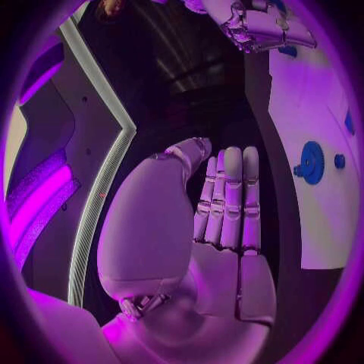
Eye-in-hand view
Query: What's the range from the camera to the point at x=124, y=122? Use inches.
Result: roughly 52.9 inches
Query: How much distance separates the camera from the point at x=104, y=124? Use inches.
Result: roughly 44.0 inches
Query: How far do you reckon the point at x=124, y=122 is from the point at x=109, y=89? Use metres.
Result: roughly 0.521 metres
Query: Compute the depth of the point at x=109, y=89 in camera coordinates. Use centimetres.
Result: roughly 108.6 centimetres
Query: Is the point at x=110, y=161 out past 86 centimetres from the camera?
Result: yes
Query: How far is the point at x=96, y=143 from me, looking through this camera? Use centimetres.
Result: roughly 105.8 centimetres
